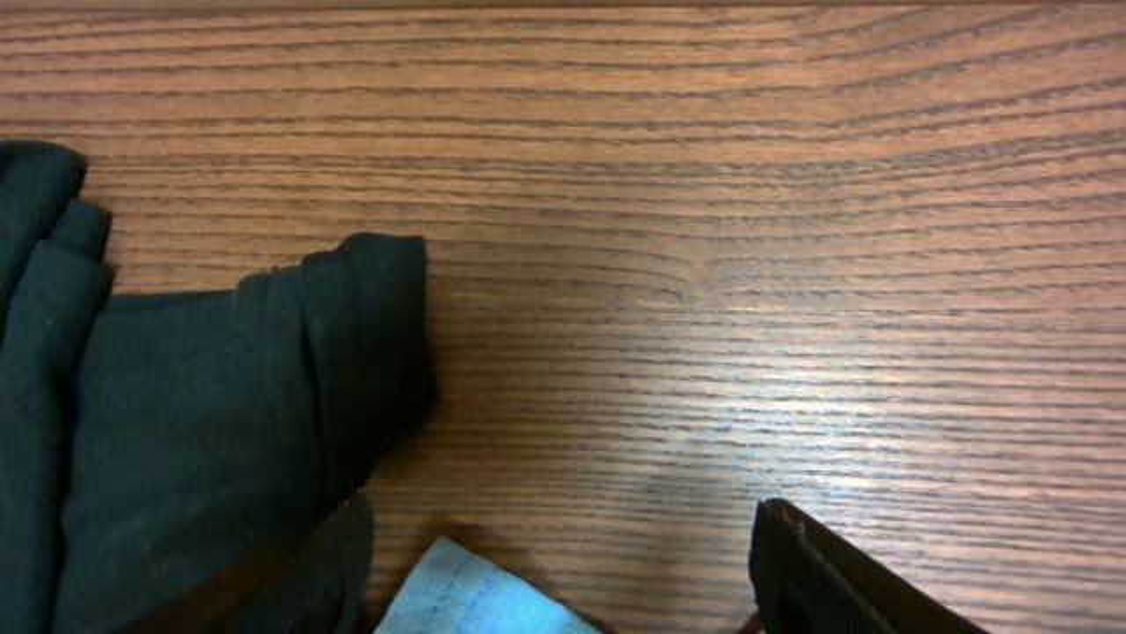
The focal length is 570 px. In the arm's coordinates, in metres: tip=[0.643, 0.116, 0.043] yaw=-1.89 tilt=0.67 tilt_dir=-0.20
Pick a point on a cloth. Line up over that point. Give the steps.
Cloth: pixel (463, 597)
Where the gripper would land: (576, 496)
Gap right in the image ~ -0.024 m
Gap up in the image ~ -0.022 m
Image right, in the arm's axes = (cos(yaw), sin(yaw)) = (cos(-1.89), sin(-1.89)) = (-0.314, -0.949)
Image up, in the arm's axes = (-sin(yaw), cos(yaw)) = (0.949, -0.314)
Move = gap right * image right + gap up * image up = -0.024 * (-0.314, -0.949) + (-0.022) * (0.949, -0.314) = (-0.013, 0.030) m
Target = tip + move = (0.643, 0.116) + (-0.013, 0.030) = (0.630, 0.146) m
Length of the move = sqrt((-0.013)**2 + 0.030**2) = 0.033 m
Lined up before moving (within 0.02 m)? 0.033 >= 0.02, so no
